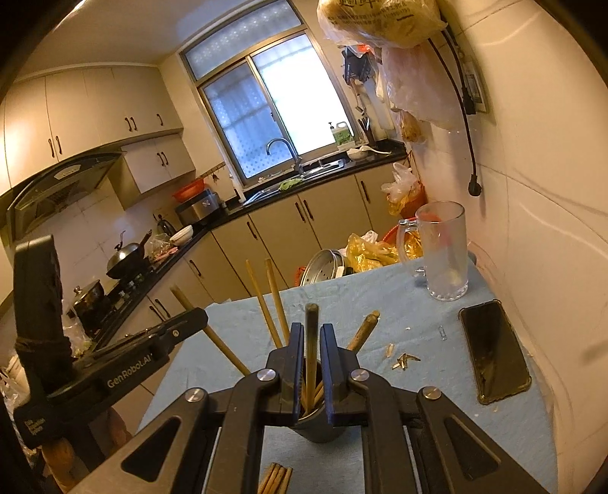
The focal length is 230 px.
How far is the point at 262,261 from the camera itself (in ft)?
5.598

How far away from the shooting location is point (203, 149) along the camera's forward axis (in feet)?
5.895

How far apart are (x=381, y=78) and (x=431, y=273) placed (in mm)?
713

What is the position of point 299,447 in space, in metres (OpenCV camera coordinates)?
(-0.011, 0.234, 0.240)

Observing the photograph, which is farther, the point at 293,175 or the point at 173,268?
the point at 293,175

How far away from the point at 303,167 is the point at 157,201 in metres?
1.327

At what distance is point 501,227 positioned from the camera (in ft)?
1.290

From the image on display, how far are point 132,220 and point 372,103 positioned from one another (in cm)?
200.4

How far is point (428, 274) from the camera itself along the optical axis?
357mm

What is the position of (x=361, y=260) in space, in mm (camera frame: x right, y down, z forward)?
(182, -27, 783)

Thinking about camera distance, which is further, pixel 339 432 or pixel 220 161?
pixel 220 161

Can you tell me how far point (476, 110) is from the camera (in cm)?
29.6

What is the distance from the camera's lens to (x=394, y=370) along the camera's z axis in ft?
0.953

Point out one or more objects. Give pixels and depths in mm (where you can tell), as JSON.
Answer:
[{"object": "glass mug", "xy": [443, 251]}, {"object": "dark utensil holder", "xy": [315, 429], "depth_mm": 210}, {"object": "chopstick", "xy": [312, 319], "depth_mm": 116}, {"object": "black phone", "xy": [494, 350], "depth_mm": 226}]

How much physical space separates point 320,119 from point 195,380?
76.71 inches

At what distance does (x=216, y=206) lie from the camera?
1.634 m

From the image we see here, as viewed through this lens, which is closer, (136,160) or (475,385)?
(475,385)

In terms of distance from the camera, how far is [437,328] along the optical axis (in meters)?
0.315
